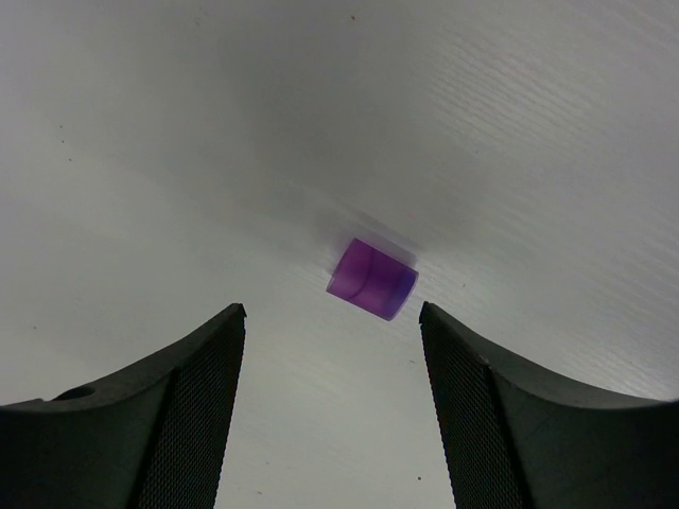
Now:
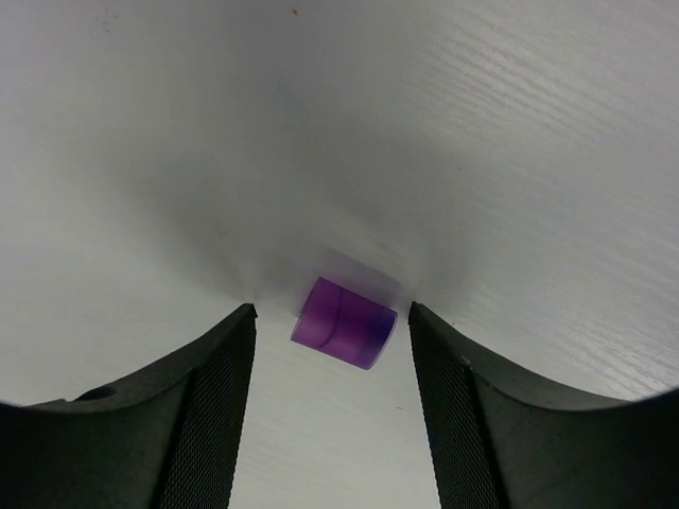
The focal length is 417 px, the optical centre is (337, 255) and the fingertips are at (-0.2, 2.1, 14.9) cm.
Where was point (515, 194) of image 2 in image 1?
[523, 176]
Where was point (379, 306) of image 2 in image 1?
[403, 266]
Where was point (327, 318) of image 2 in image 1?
[359, 273]
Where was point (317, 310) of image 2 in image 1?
[351, 266]
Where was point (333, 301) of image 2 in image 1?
[365, 259]
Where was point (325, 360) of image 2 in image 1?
[354, 309]
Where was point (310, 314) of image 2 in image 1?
[344, 270]
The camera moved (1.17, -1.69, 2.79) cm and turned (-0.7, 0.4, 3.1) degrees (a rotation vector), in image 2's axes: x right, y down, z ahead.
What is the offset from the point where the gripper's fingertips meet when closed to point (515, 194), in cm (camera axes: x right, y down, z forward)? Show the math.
Match in image 1: (523, 176)
Lens distortion: small
Corrected for the turn = (523, 176) rotated by (0.7, -0.4, -3.1) degrees = (515, 161)
Parallax in y = 161 − 194 = -33 px
Pixels from centre = 161 − 255 = -94 px
Depth = (focal length × move down − pixels from centre × move ahead) / parallax = (417 × (-1.69) − (-94) × 2.79) / (-33) = (-704.73 − (-262.26)) / (-33) = -442.47 / (-33) = 13.4 cm
Right of the camera = (x − centre x) × depth / focal length = (515 − 337) × 13.4 / 417 = 5.7 cm
Down from the camera = (y − centre y) × depth / focal length = (194 − 255) × 13.4 / 417 = -2.0 cm
From the fingertips = (right, down, depth) − fingertips = (5.7, -2.0, 13.4) − (-0.2, 2.1, 14.9) = (5.9, -4.1, -1.5) cm
Is that point where the fingertips would close? no
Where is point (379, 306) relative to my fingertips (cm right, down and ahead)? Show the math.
Match in image 1: (403, 266)
Lens distortion: small
Corrected for the turn = (403, 266) rotated by (0.7, -0.4, -3.1) degrees = (400, 257)
Parallax in y = 257 − 306 = -49 px
Pixels from centre = 257 − 255 = 2 px
Depth = (focal length × move down − pixels from centre × move ahead) / parallax = (417 × (-1.69) − 2 × 2.79) / (-49) = (-704.73 − 5.58) / (-49) = -710.31 / (-49) = 14.5 cm
Right of the camera = (x − centre x) × depth / focal length = (379 − 337) × 14.5 / 417 = 1.5 cm
Down from the camera = (y − centre y) × depth / focal length = (306 − 255) × 14.5 / 417 = 1.8 cm
From the fingertips = (right, down, depth) − fingertips = (1.5, 1.8, 14.5) − (-0.2, 2.1, 14.9) = (1.7, -0.3, -0.4) cm
Is that point where the fingertips would close? yes
